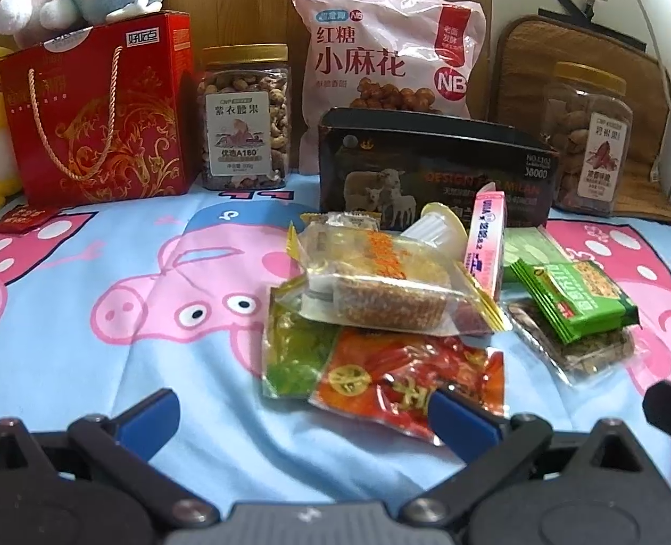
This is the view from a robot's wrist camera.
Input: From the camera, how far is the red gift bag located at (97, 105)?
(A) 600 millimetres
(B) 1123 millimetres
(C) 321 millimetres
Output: C
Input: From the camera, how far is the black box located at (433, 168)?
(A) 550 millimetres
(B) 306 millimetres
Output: B
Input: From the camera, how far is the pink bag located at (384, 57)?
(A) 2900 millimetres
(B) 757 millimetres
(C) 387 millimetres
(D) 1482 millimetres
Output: C
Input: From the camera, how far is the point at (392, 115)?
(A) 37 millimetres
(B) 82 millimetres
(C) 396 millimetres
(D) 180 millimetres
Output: C
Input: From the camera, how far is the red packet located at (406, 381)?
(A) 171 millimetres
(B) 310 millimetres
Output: A
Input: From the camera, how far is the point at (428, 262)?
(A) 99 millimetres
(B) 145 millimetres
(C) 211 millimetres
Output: C
